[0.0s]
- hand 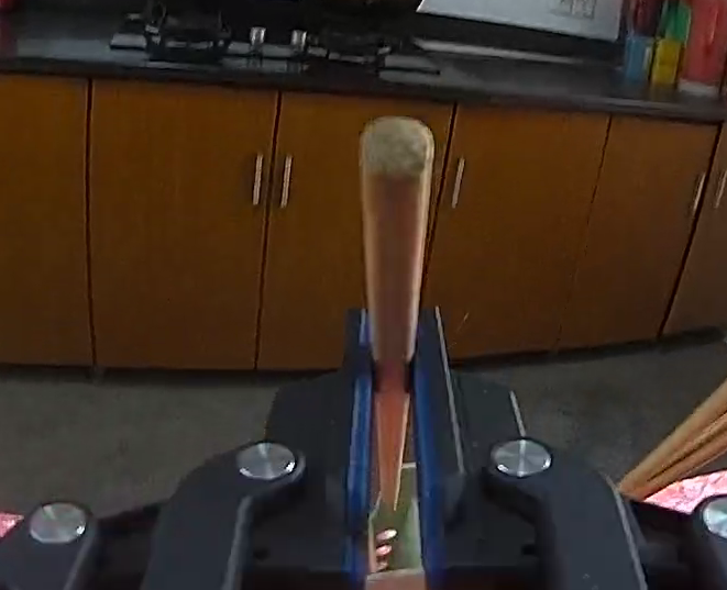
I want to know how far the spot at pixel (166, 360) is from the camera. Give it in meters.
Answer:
The camera is 1.54 m from the spot at pixel (166, 360).
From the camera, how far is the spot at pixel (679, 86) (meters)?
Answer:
The spot at pixel (679, 86) sits about 1.84 m away.
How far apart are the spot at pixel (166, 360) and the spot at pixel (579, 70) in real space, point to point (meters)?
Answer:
Roughly 1.38 m.
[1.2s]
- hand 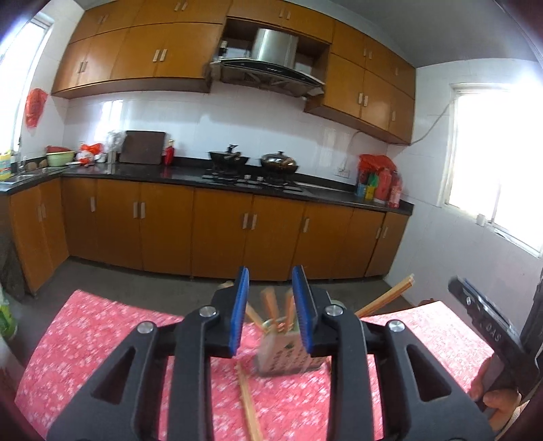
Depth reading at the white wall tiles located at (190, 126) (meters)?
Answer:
Estimated at 1.61 m.
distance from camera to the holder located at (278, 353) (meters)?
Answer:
It's 0.28 m away.
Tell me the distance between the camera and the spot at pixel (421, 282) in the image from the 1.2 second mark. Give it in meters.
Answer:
Depth: 1.53 m.
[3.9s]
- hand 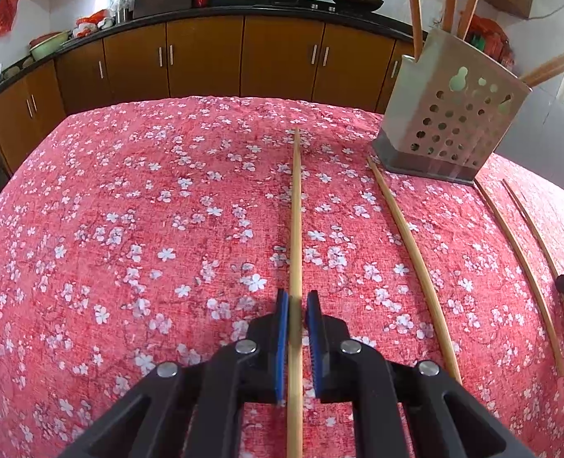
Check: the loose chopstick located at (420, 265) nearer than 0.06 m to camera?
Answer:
Nope
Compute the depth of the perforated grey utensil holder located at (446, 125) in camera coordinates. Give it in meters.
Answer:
The camera is 0.18 m from the perforated grey utensil holder located at (446, 125).
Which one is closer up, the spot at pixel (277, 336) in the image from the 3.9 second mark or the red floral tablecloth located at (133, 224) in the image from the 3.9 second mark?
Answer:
The spot at pixel (277, 336) in the image from the 3.9 second mark, I think.
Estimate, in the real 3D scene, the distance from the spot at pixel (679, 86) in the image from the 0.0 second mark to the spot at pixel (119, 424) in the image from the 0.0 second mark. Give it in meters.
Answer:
~1.81 m
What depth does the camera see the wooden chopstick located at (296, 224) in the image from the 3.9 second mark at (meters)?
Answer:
I'd estimate 0.16 m.
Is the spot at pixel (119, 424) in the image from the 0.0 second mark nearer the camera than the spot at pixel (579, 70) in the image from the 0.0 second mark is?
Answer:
Yep
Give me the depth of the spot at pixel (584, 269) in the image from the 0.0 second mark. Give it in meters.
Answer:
About 1.72 m from the camera.
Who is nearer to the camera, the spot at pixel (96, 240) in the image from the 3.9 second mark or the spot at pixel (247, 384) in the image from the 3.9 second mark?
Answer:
I'd say the spot at pixel (247, 384) in the image from the 3.9 second mark.
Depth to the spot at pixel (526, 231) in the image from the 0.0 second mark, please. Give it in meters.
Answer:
Maybe 1.61 m.
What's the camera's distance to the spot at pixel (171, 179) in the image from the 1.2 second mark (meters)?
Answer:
The camera is 1.20 m from the spot at pixel (171, 179) in the image from the 1.2 second mark.
